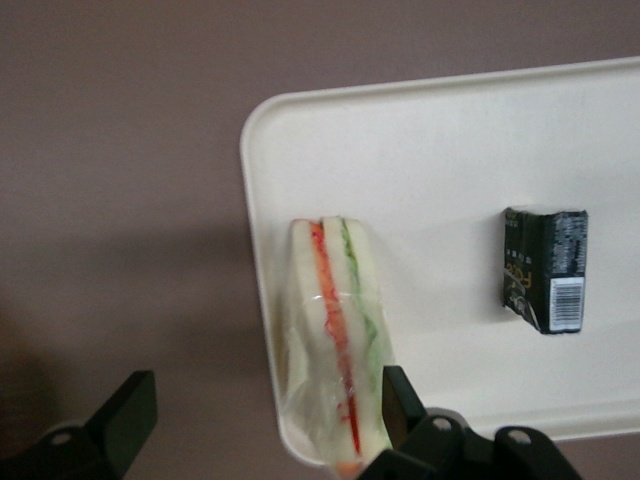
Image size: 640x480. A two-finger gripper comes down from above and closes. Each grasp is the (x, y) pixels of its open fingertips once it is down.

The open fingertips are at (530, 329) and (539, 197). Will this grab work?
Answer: Yes

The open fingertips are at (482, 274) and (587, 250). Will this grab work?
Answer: Yes

